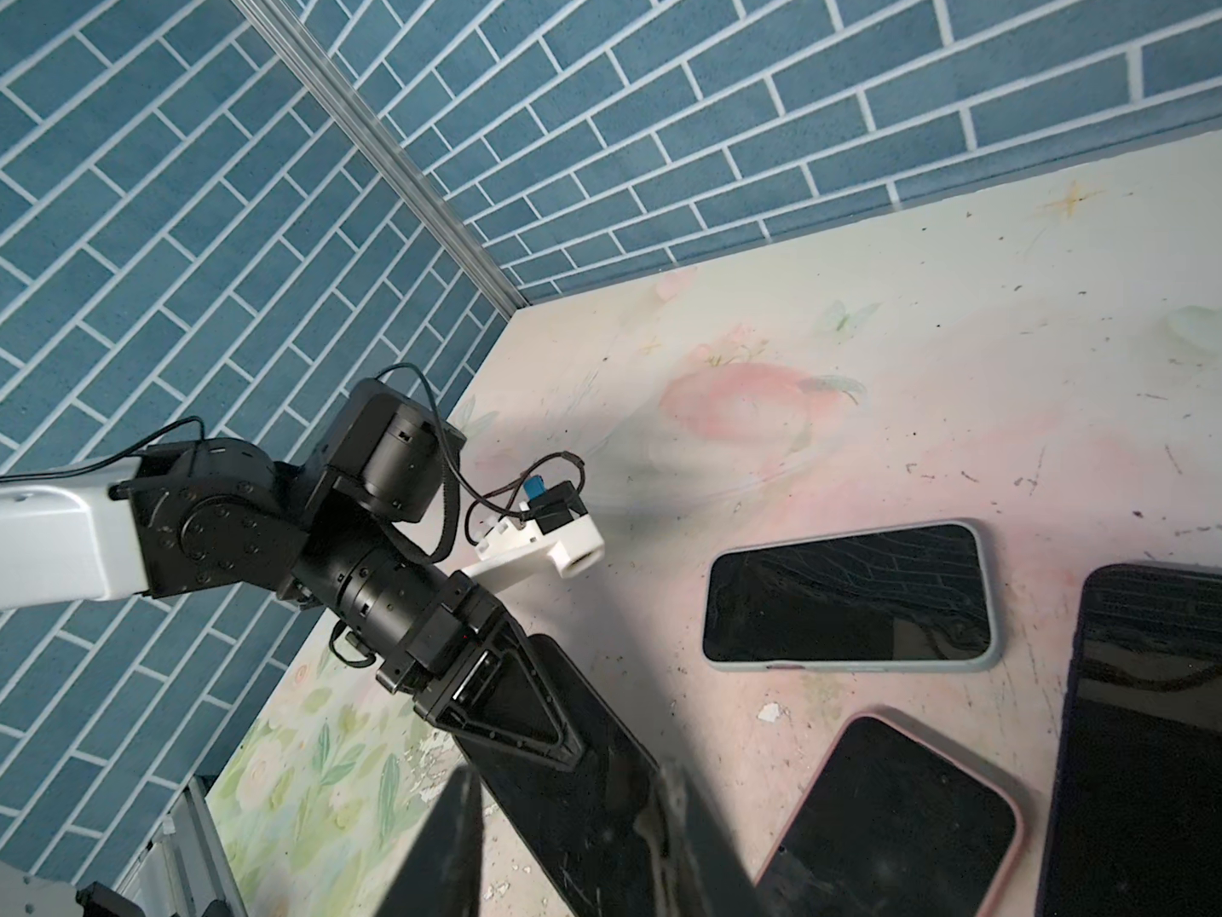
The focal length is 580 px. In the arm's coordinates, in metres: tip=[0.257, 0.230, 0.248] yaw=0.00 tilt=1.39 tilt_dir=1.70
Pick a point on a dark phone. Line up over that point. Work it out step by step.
Dark phone: pixel (1196, 751)
Spot straight below the gripper: below the image
Gap right in the image ≈ 0.123 m
Gap up in the image ≈ 0.055 m
Image right, in the arm's axes = (cos(yaw), sin(yaw)) = (cos(0.00), sin(0.00)) = (1.000, 0.000)
Image up, in the arm's axes = (-sin(yaw), cos(yaw)) = (0.000, 1.000)
Move = gap right × image right + gap up × image up = 0.123 × (1.000, 0.000) + 0.055 × (0.000, 1.000) = (0.123, 0.055) m
New position = tip + move = (0.257, 0.230) + (0.123, 0.055) = (0.380, 0.285) m
Distance to move = √(0.123² + 0.055²) = 0.135 m
Lined up before moving (within 0.02 m)? 0.135 ≥ 0.02, so no
